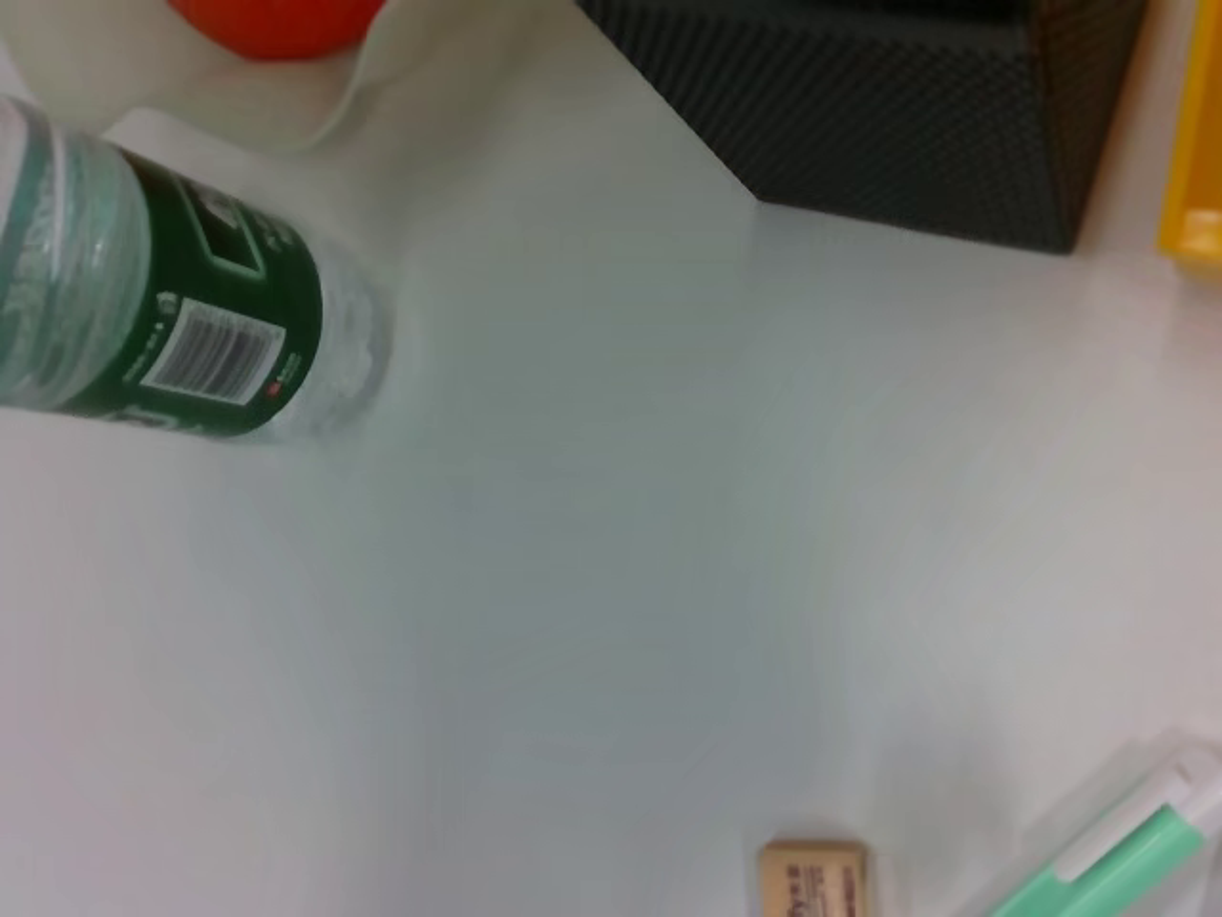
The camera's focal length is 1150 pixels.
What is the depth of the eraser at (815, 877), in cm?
23.0
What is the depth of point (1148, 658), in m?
0.22
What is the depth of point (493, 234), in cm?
29.4
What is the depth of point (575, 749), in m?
0.27
